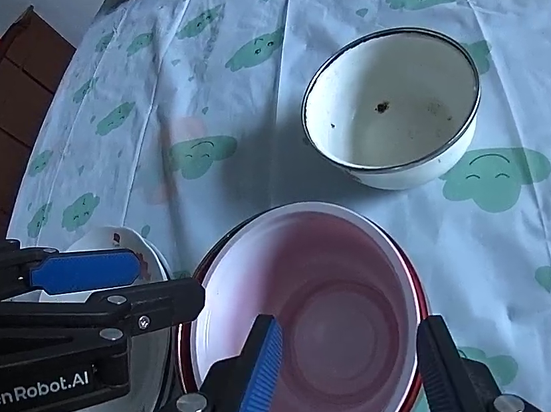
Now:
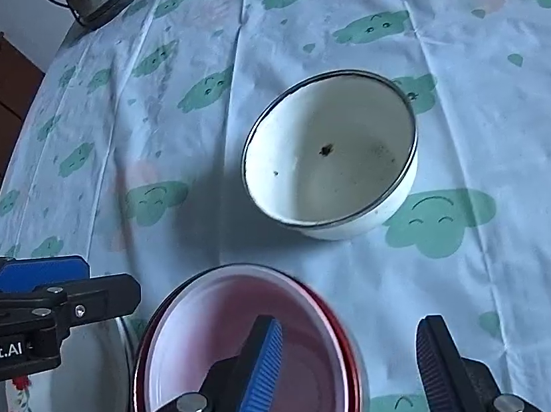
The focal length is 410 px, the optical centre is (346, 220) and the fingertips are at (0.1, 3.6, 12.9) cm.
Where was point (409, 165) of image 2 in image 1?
[472, 118]
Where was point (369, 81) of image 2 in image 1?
[430, 39]
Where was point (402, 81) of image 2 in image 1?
[460, 43]
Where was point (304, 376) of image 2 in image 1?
[360, 323]
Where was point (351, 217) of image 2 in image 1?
[414, 163]
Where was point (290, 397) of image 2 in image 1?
[343, 345]
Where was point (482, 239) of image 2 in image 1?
[538, 196]
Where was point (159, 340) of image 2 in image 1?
[208, 289]
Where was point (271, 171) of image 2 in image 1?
[328, 123]
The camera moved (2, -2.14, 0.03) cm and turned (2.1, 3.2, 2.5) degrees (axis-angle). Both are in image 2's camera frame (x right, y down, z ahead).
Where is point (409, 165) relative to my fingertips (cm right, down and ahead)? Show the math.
Match in image 1: (472, 118)
Lens distortion: too large to triangulate
Depth by eye ~ 20.1 cm
Right of the camera = (x - centre x) * depth / focal length = (409 - 346) * 20.1 / 410 = 3.1 cm
Down from the camera = (y - centre y) * depth / focal length = (165 - 220) * 20.1 / 410 = -2.7 cm
From the fingertips = (right, down, depth) - fingertips = (3.1, -2.7, 20.1) - (0.1, 3.6, 12.9) = (3.0, -6.3, 7.2) cm
Is that point where the fingertips would close? no
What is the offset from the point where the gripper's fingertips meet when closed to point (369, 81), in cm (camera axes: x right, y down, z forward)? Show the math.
Match in image 1: (430, 39)
Lens distortion: too large to triangulate
Depth by eye ~ 23.6 cm
Right of the camera ~ 1.4 cm
Down from the camera ~ -8.4 cm
From the fingertips = (right, down, depth) - fingertips = (1.4, -8.4, 23.6) - (0.1, 3.6, 12.9) = (1.3, -12.0, 10.7) cm
Is that point where the fingertips would close? no
